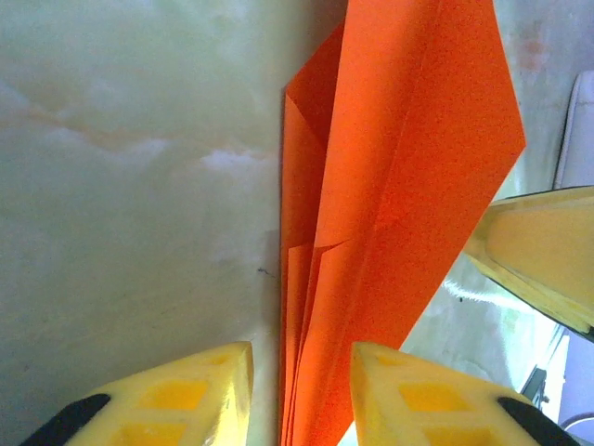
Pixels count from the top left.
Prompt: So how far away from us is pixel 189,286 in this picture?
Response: Approximately 0.084 m.

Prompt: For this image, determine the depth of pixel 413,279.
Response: It's roughly 0.118 m from the lens.

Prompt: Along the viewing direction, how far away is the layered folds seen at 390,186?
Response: I'd estimate 0.116 m.

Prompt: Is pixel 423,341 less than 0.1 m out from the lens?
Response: no

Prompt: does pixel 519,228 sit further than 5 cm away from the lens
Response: yes

